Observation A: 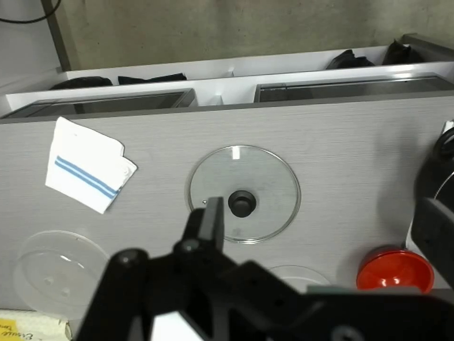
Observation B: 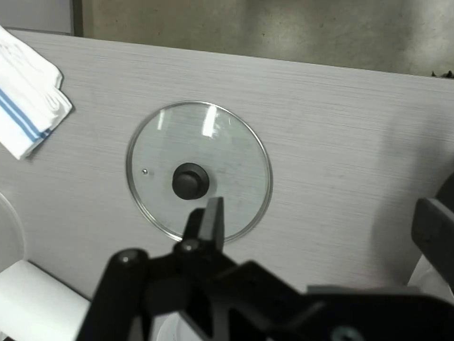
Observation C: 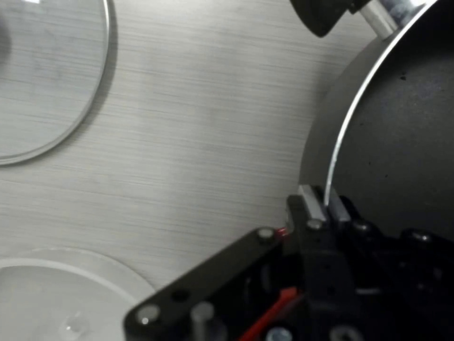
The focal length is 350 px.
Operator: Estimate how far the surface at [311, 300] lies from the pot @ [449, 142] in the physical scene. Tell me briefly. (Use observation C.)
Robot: Around 173mm, point to point.
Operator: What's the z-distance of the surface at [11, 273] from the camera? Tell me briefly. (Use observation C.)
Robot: Estimated at 378mm.
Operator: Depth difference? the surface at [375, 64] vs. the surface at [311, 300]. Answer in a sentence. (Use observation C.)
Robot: It's 51mm deeper.
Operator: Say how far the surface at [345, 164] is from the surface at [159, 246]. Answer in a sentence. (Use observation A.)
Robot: I'd say 487mm.
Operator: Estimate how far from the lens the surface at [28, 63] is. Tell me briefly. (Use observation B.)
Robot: 606mm or so.
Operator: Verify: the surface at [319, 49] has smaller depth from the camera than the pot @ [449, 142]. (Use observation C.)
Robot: no
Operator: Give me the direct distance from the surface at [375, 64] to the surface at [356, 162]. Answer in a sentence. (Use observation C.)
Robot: The distance is about 78mm.
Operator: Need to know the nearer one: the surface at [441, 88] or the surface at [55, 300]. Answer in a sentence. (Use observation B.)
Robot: I'd say the surface at [441, 88].
